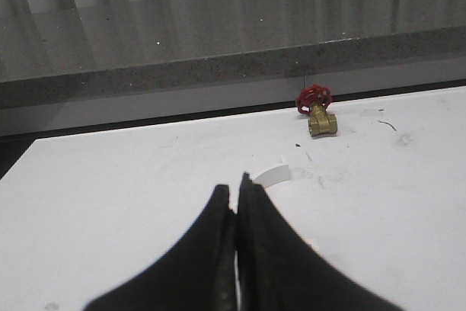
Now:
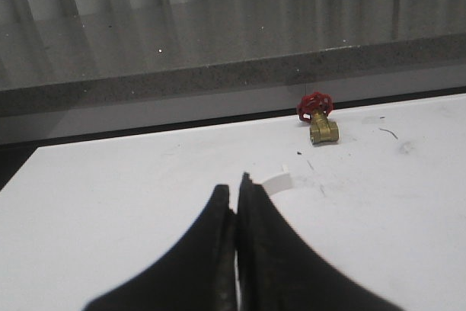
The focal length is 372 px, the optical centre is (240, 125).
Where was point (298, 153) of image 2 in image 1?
[297, 145]
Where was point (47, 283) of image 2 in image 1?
[45, 274]
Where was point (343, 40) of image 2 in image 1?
[342, 33]
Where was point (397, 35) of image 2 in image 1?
[396, 28]
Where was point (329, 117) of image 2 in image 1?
[328, 110]
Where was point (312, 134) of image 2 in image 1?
[311, 126]
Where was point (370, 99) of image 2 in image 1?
[369, 92]
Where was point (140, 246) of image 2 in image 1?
[138, 237]
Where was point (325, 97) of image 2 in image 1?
[324, 90]
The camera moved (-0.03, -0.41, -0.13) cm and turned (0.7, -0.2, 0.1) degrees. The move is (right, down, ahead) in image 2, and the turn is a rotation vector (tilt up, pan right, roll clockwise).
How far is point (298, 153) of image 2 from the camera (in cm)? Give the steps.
Match in image 1: (297, 145)
Lens distortion: small
With the camera's turn undone = (297, 145) rotated by (-0.7, 0.2, -0.1) degrees = (298, 149)
Parallax in y = 149 - 153 = -4 px, too small to triangulate
Depth ≈ 48.0 cm
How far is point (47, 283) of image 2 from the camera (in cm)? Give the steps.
Match in image 1: (45, 274)
Lens distortion: small
With the camera's turn undone = (45, 274) rotated by (-0.7, 0.2, -0.1) degrees = (46, 279)
Parallax in y = 279 - 283 = -4 px, too small to triangulate
Depth ≈ 33.5 cm
